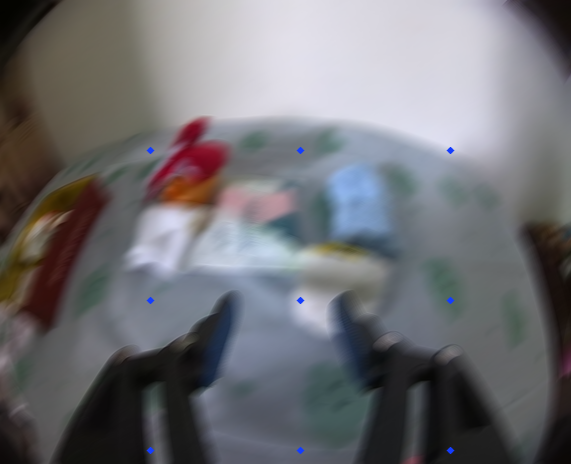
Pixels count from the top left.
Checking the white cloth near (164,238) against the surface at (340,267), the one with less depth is the surface at (340,267).
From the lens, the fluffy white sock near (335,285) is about 14.1 cm away.
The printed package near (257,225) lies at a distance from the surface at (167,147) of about 32.1 cm.
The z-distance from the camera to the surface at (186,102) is 35.9 cm.
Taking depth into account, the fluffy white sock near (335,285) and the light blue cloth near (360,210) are 7.8 cm apart.
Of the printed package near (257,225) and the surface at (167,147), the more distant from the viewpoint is the surface at (167,147).
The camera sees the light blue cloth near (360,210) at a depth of 18.4 cm.
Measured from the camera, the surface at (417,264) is 18.4 cm away.
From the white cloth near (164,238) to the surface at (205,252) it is 4.8 cm.
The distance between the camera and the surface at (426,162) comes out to 30.2 cm.
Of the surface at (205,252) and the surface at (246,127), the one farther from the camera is the surface at (246,127).
